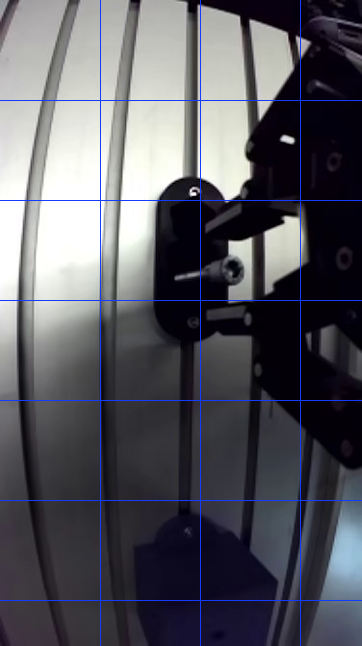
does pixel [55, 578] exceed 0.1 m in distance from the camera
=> yes
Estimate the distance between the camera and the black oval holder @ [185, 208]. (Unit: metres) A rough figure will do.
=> 0.20 m
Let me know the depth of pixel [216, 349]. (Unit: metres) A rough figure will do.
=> 0.24 m
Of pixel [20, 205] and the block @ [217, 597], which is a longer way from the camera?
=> pixel [20, 205]
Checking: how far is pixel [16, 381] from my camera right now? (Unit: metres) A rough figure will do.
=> 0.20 m
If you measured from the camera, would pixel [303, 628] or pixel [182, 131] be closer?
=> pixel [182, 131]
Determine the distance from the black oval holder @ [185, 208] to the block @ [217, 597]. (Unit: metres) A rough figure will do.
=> 0.23 m
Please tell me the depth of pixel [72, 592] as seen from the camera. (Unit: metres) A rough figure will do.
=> 0.21 m
